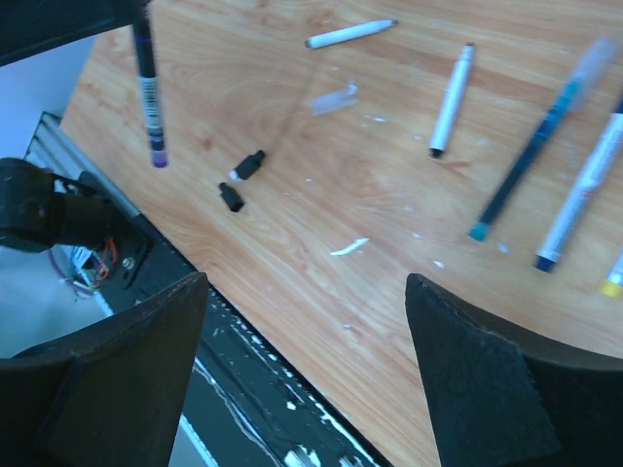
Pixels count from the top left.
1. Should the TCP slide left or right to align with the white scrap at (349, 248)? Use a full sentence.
The white scrap at (349, 248) lies to the gripper's right.
